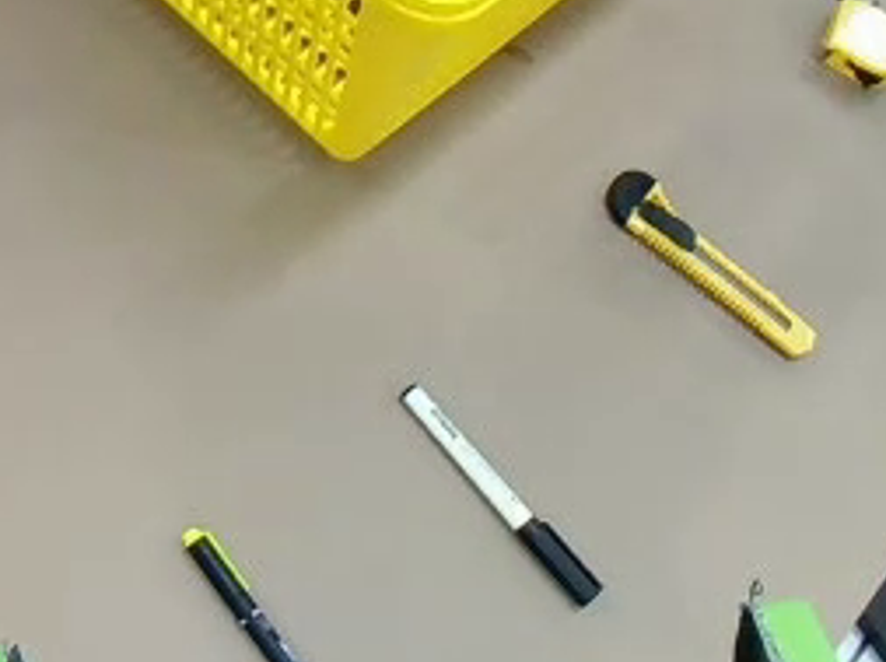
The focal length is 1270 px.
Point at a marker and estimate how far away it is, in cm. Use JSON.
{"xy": [530, 530], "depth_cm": 59.3}
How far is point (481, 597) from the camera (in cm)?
58.2
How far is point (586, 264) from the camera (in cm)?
67.5
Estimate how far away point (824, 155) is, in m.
0.746
